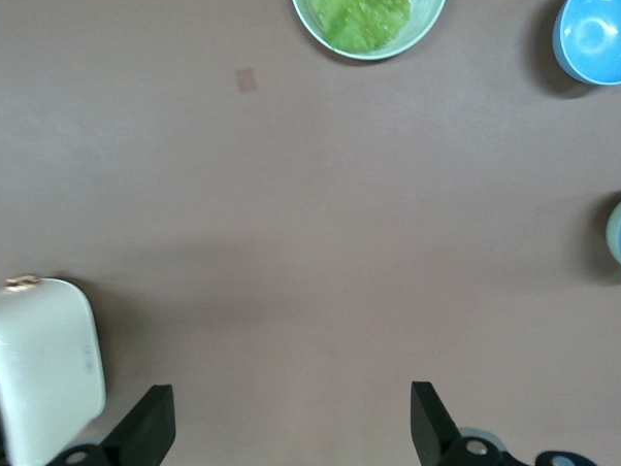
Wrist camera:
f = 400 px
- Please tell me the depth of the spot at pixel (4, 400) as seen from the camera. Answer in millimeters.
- 451 mm
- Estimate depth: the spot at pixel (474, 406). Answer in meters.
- 0.615 m
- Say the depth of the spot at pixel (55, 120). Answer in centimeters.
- 55.5 cm
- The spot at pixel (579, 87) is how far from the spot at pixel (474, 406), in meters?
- 0.490 m
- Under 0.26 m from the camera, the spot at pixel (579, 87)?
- No
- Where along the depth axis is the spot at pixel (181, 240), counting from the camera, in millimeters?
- 580 mm
